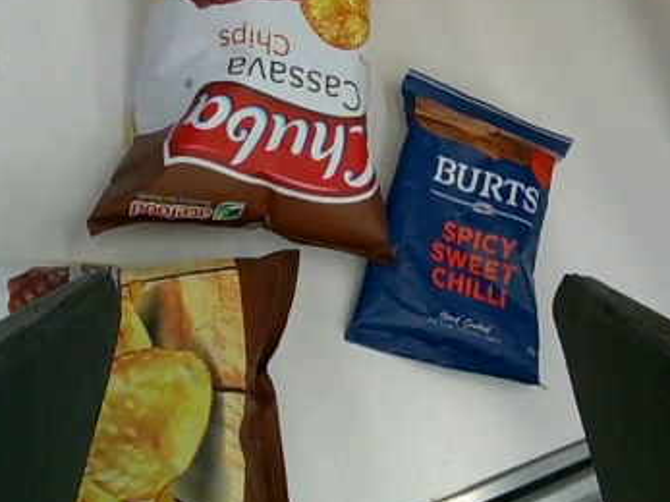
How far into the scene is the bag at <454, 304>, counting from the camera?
The depth is 480 mm.
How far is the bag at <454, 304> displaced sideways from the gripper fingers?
Probably 66 mm to the right.
